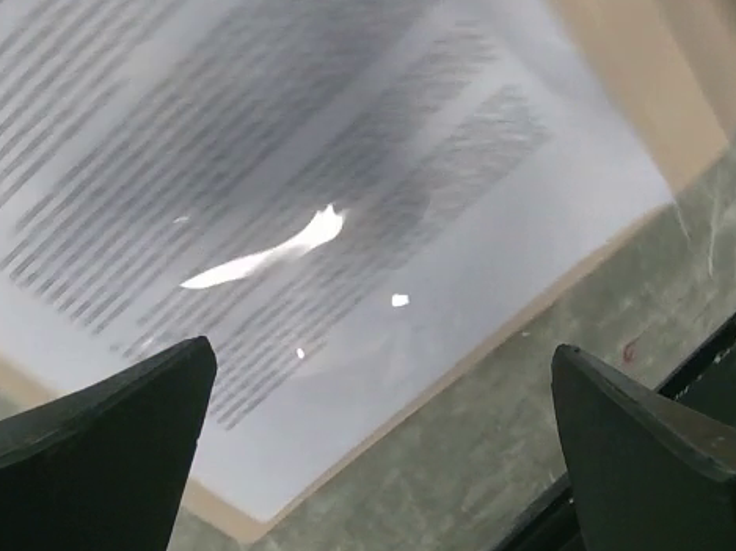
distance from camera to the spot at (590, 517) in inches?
4.6 in.

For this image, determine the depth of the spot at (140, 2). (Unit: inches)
7.3 in.

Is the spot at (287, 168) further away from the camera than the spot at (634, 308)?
No.

